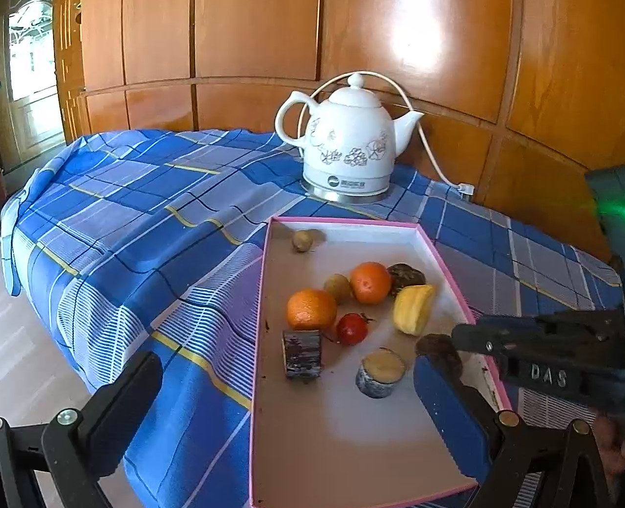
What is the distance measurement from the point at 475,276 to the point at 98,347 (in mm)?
433

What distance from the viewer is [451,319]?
27.3 centimetres

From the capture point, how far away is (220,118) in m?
0.739

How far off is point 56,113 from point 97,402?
4.516 metres

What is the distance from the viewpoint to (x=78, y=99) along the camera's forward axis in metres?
0.973

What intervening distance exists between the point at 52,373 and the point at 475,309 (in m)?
1.099

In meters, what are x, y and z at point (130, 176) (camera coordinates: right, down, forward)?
(-0.366, -0.162, 0.518)

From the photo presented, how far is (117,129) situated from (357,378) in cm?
124.6

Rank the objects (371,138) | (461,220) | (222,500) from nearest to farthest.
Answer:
(222,500)
(371,138)
(461,220)

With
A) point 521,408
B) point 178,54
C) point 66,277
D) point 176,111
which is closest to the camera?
point 521,408

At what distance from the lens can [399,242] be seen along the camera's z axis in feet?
1.224

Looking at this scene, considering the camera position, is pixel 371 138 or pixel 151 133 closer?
pixel 371 138

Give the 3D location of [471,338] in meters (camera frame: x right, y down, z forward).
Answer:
(0.102, 0.052, 0.168)

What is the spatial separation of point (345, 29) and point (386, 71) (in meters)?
0.123

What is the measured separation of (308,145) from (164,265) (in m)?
0.291

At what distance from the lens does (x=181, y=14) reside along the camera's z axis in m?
0.585

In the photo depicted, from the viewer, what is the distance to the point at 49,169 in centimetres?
49.3

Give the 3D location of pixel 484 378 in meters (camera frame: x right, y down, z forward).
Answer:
(0.146, 0.102, 0.207)

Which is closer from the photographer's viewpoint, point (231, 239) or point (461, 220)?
point (231, 239)

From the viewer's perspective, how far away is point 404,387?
217 millimetres

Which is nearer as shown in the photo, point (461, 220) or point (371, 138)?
point (371, 138)

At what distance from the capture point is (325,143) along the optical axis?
42.6 cm

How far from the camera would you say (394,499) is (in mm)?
144
